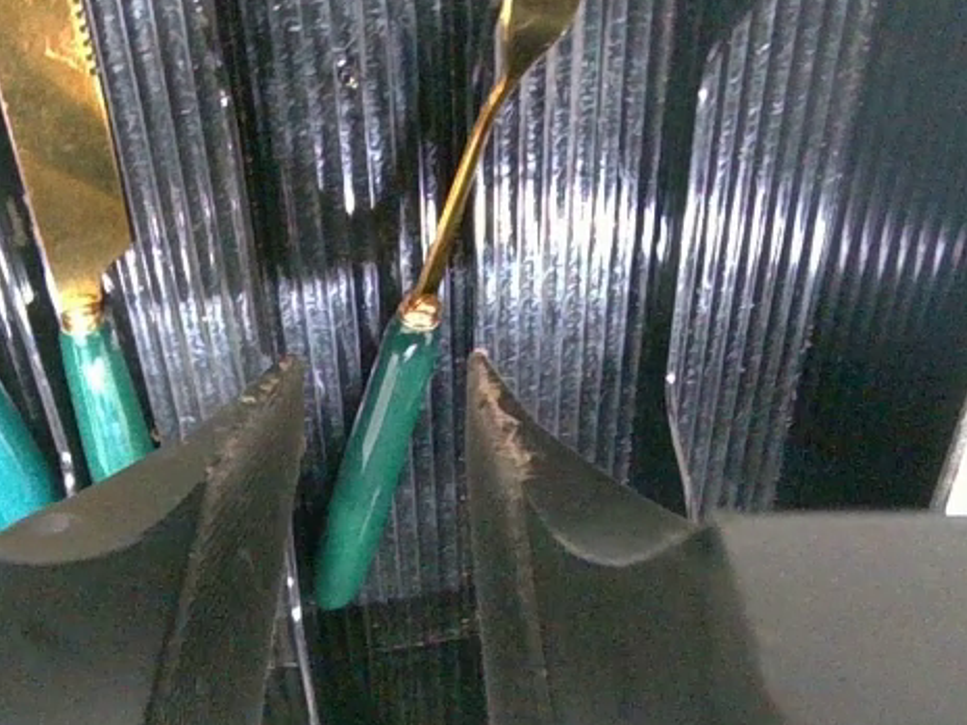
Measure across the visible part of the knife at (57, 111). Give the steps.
Physical size ≈ 1.6 cm
Edge pixels: (9, 124), (104, 100)
Size in pixels = √((104 - 9)² + (124 - 100)²) = 98 px
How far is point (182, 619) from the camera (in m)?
0.072
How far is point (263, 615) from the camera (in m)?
0.108
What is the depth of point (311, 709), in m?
0.187
